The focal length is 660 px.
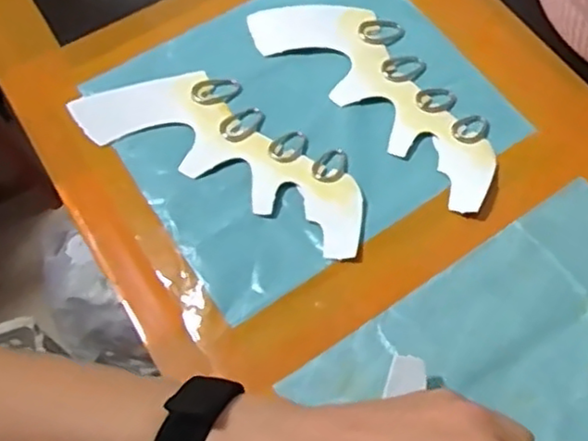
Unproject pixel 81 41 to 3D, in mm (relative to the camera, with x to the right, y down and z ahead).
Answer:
(-160, -135, 502)

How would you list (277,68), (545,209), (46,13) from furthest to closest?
(46,13)
(277,68)
(545,209)

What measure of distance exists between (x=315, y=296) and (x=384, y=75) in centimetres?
17.2

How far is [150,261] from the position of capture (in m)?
0.416

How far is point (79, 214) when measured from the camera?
16.99 inches

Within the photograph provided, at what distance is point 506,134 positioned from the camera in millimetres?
440

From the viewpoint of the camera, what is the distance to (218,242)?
41.9cm

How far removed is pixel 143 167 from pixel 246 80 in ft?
0.319

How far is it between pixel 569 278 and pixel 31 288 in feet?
3.506

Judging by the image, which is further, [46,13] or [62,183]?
[46,13]

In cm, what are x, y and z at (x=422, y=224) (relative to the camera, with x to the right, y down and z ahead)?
(8.1, 0.3, 41.4)

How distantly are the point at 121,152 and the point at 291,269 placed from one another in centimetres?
14.7

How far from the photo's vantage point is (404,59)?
1.559ft

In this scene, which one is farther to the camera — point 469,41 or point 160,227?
point 469,41

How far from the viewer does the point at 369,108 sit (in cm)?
45.7

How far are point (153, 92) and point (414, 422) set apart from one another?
301 mm

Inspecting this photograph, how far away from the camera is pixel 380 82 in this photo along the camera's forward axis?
46.4 cm

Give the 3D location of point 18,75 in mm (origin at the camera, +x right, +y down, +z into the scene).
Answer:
(-206, -108, 499)

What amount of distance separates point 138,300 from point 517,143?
26.7cm

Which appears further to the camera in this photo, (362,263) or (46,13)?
(46,13)

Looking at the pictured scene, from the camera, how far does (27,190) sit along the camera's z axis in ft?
3.946

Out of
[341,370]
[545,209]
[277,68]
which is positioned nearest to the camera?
[341,370]

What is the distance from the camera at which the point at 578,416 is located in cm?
35.3
